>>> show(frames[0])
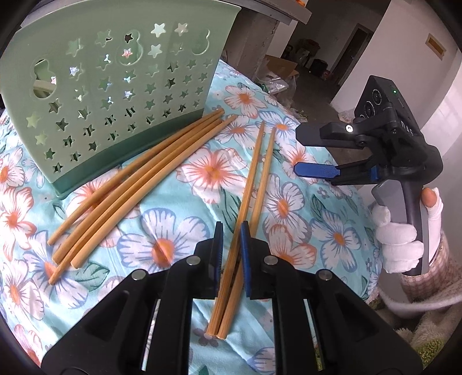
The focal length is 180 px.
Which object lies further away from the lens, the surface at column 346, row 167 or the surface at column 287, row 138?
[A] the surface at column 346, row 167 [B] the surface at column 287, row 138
[B]
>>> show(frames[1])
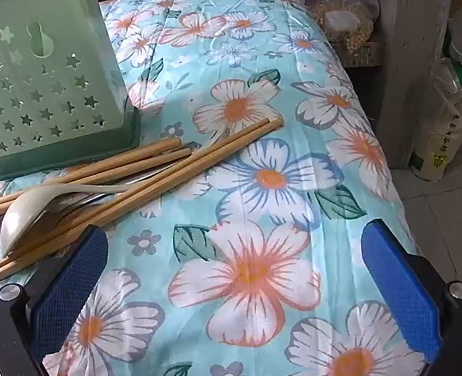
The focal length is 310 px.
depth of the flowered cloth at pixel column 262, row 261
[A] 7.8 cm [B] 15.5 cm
[B]
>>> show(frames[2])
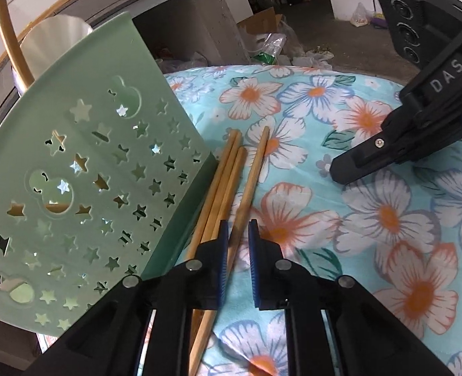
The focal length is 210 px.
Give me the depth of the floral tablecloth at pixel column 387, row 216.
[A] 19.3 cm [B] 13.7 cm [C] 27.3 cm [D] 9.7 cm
[D]
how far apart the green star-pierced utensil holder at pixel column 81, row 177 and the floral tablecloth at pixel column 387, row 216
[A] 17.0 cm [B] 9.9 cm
[A]
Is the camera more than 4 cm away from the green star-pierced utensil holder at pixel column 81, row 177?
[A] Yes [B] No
[A]
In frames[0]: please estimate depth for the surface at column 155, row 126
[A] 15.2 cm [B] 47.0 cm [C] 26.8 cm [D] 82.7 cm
[A]
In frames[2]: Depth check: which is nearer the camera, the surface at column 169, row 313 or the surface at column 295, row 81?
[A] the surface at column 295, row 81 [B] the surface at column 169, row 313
[B]
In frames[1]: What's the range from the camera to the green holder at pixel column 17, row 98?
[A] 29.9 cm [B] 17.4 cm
[B]
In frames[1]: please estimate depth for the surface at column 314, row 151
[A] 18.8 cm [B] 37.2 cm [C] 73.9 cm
[A]
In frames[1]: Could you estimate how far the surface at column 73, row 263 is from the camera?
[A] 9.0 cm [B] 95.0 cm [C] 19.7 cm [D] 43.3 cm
[A]
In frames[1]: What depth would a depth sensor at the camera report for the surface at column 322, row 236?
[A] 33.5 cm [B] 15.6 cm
[B]
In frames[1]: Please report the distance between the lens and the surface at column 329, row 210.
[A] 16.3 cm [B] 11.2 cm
[A]
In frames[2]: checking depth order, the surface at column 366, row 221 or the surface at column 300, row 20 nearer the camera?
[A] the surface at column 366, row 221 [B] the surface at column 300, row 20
[A]
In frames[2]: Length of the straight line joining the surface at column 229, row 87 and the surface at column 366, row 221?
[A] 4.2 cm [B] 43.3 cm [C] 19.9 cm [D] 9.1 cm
[C]
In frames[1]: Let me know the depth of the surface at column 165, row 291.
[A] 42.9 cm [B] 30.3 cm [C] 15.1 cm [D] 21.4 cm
[C]
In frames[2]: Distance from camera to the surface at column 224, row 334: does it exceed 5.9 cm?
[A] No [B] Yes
[B]
